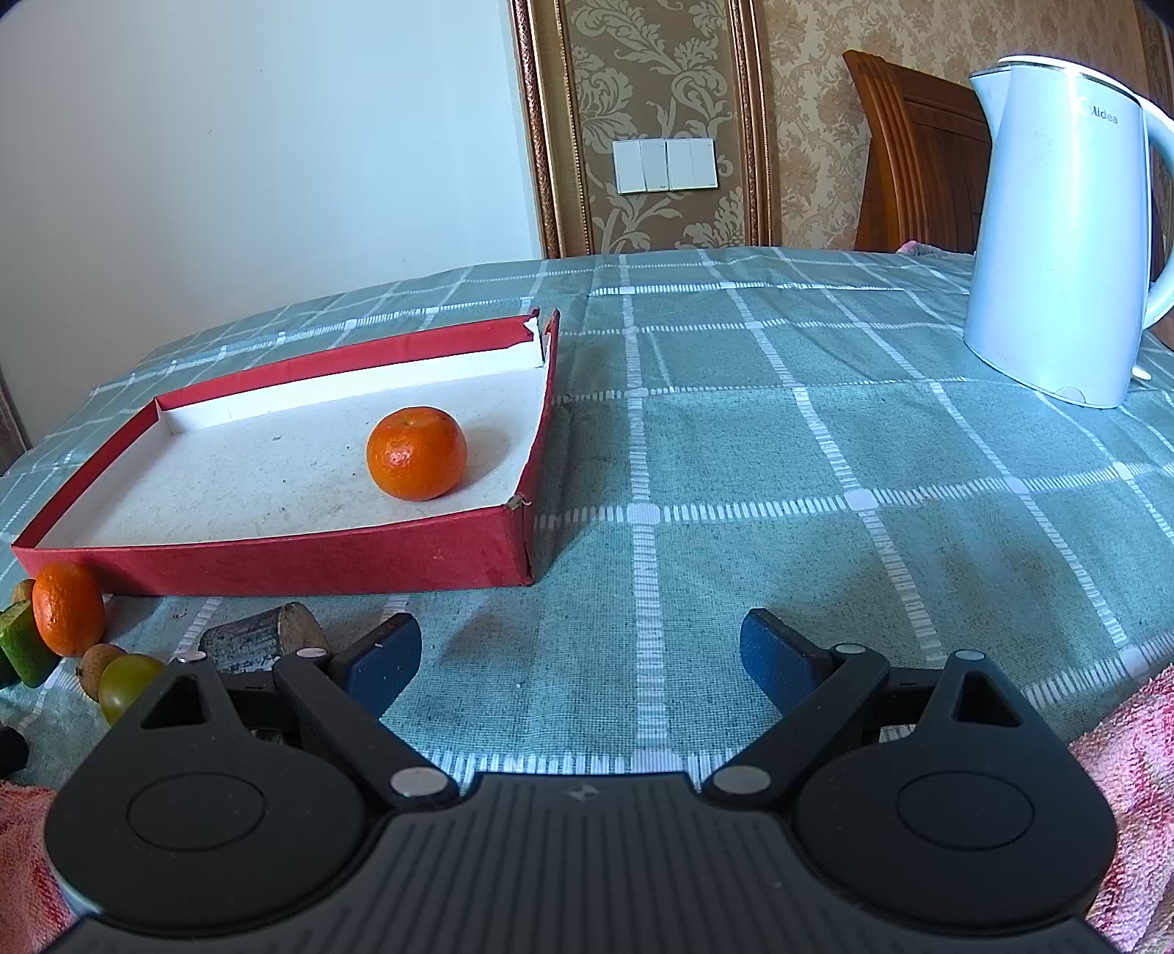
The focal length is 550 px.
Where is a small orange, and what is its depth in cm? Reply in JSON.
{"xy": [417, 452], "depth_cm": 21.7}
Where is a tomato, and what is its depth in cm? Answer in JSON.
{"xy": [128, 674], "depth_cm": 12.3}
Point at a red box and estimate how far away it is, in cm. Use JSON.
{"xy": [181, 505], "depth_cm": 25.3}
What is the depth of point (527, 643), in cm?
16.7
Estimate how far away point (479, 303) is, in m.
0.474
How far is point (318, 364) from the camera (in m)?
0.326
